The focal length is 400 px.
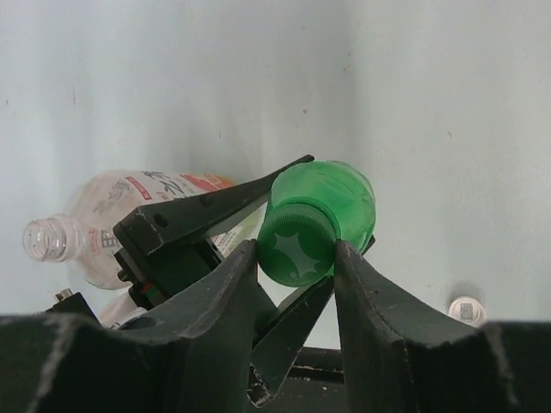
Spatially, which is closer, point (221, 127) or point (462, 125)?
point (462, 125)

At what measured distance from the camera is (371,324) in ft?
0.249

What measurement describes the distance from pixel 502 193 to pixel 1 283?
0.701m

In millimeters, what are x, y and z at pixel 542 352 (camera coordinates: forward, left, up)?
(31, -22, -12)

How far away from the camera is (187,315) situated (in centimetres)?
8.3

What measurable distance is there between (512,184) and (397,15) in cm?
19.0

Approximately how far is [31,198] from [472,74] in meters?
0.597

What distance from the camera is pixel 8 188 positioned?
24.31 inches

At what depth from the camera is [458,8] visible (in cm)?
34.6

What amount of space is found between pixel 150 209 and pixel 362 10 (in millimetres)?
311

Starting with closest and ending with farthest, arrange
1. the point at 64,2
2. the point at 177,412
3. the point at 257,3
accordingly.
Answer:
the point at 177,412 < the point at 257,3 < the point at 64,2

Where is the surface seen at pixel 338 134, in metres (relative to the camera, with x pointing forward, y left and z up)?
(0.397, -0.064, 0.073)

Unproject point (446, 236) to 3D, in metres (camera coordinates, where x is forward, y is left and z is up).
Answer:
(0.356, -0.158, -0.028)

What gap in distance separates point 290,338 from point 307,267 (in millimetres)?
66

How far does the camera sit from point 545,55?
1.046ft

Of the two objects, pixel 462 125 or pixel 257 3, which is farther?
pixel 257 3

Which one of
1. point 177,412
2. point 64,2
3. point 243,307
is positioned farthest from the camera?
point 64,2

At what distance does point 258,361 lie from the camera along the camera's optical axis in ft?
0.580

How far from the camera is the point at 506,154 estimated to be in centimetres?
33.3

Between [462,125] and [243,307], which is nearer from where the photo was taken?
[243,307]

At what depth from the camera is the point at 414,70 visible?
0.364 m

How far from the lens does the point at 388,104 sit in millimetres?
375

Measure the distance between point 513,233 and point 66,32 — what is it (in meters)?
0.604
